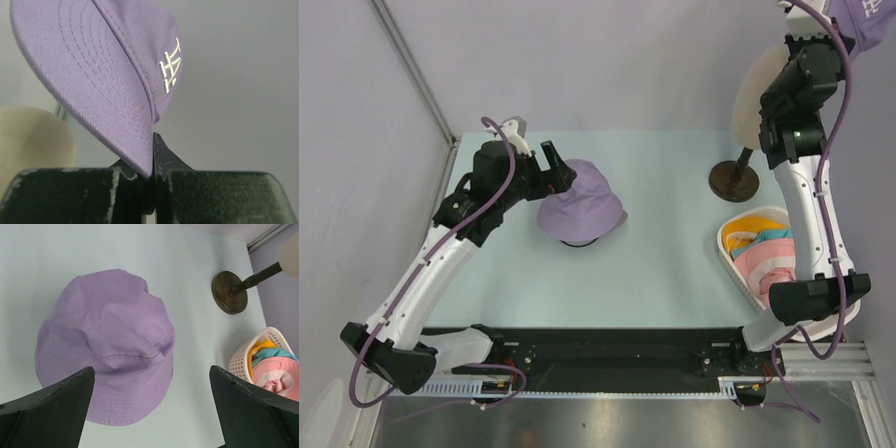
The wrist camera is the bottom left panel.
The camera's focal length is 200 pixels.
From the tips of the fingers, how far forward along the approach axis is the lavender hat at x=107, y=343? [inches] Answer in JSON. -> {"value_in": 2.1}
left or right of the jaws: the lavender hat at x=107, y=343
Answer in JSON. -> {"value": "left"}
